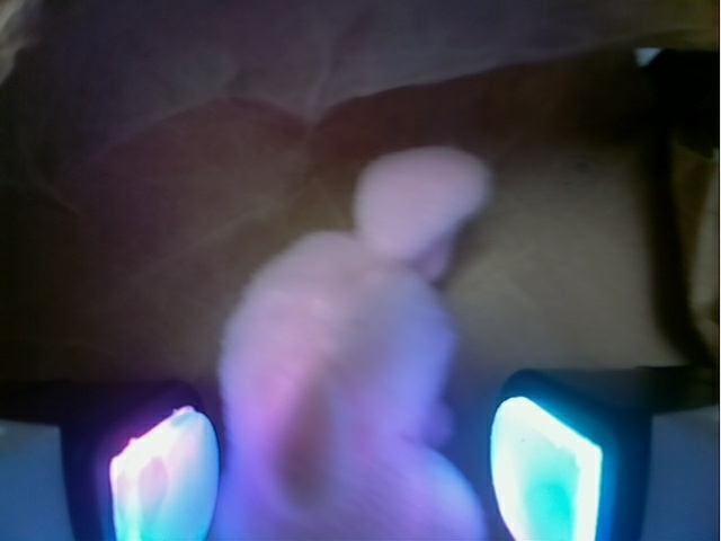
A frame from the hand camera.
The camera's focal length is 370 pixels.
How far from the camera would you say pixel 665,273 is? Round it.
3 in
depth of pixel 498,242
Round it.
3 in
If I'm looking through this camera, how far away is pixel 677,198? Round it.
3 in
